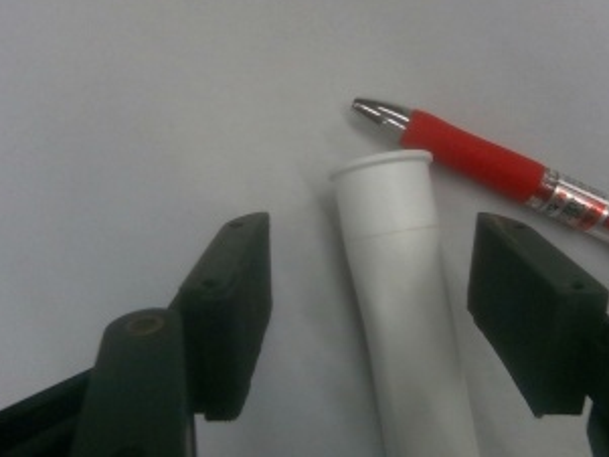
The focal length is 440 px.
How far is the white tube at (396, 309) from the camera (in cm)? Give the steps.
True span ~ 2.1 cm
Edges: (362, 315), (448, 302)
Span in pixels = sqrt((448 - 362)**2 + (315 - 302)**2) = 87 px
Distance = focal length * true span / span in pixels = 440 * 2.1 / 87 = 10.6 cm
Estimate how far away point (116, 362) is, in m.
0.056
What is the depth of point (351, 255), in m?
0.112
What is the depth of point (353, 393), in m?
0.123
